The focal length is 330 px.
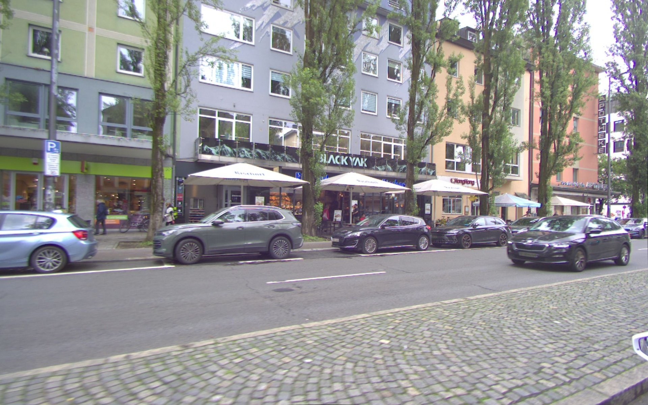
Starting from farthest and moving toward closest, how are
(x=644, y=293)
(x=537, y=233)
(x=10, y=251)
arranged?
(x=537, y=233)
(x=10, y=251)
(x=644, y=293)

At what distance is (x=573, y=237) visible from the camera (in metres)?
8.94

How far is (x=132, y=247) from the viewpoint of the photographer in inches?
469

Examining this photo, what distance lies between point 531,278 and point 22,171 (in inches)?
847

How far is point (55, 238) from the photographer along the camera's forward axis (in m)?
7.83

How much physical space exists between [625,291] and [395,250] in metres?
7.52

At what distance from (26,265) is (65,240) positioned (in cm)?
152

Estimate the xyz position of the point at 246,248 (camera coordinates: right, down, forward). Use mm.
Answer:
(-2412, 1258, 9963)

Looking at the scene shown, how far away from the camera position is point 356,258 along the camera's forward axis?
400 inches

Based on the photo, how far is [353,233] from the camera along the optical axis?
467 inches

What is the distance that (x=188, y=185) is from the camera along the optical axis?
856 inches

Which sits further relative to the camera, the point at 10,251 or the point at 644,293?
the point at 10,251

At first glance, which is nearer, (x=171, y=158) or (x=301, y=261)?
(x=301, y=261)

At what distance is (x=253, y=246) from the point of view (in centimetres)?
1009

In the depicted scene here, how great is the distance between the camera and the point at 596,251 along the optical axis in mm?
9350

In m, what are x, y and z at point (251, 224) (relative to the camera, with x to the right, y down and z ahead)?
(-2.27, 0.57, 10.07)

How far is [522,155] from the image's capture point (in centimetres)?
3496

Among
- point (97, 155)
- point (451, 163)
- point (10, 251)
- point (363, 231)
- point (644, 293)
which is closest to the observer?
point (644, 293)

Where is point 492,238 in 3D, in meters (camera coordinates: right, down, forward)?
(7.83, 1.51, 15.70)

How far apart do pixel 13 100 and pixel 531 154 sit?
40732 millimetres

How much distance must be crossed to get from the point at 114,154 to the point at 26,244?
11.4 m

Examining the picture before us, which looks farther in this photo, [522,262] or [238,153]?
[238,153]

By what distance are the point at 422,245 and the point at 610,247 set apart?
5.82 m
